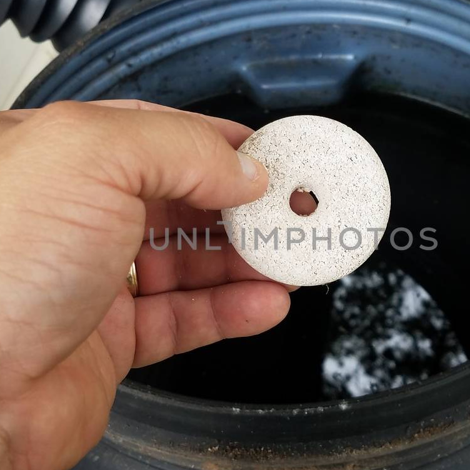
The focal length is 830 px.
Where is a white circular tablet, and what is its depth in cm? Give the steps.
Pixel: (332, 190)
Endpoints: (286, 284), (336, 122)
Span in pixels = √((336 − 286)² + (284 − 122)²) = 170 px
True span ≈ 6.0 cm
Depth = focal length × true span ÷ span in pixels = 830 × 6.0 ÷ 170 = 29.3 cm
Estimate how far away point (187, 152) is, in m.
0.26
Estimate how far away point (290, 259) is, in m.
0.29
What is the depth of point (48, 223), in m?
0.24
